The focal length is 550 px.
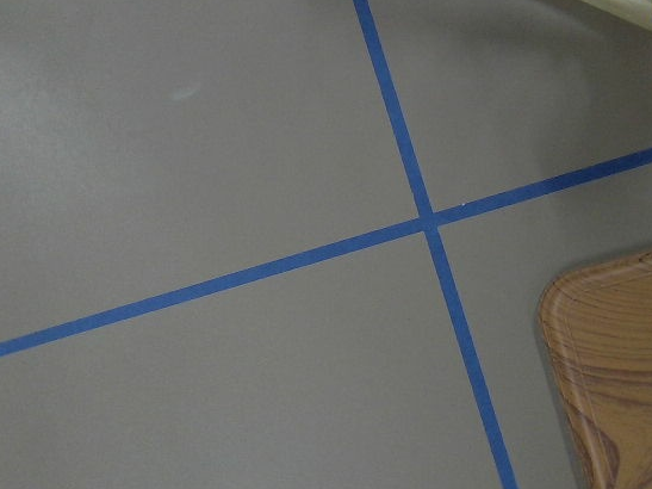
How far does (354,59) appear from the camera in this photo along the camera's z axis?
396 millimetres

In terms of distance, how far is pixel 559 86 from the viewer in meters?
0.383

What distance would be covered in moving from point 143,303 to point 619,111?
0.365m

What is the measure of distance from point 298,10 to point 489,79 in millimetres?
146

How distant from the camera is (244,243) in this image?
0.403 metres

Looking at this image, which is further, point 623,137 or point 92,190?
point 92,190

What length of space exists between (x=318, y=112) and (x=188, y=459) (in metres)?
0.269

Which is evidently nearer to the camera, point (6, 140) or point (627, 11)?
point (627, 11)

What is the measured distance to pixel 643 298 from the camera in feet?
1.190

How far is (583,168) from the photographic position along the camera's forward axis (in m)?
0.381

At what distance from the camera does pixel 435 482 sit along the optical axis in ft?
1.282

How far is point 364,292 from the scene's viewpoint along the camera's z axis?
0.395m

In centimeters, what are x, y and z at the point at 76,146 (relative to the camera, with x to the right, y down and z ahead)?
(-18.6, -7.4, 41.5)

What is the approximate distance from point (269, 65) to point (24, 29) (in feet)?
0.629

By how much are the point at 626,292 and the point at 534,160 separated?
4.22 inches

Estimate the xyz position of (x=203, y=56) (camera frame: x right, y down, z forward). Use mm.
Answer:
(-90, -138, 406)

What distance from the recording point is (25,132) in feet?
1.373

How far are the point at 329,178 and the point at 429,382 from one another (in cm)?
16.1

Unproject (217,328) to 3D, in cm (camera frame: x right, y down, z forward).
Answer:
(-7.9, 6.1, 40.5)

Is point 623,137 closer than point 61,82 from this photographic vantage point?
Yes

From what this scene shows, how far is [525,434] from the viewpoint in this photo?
385 millimetres
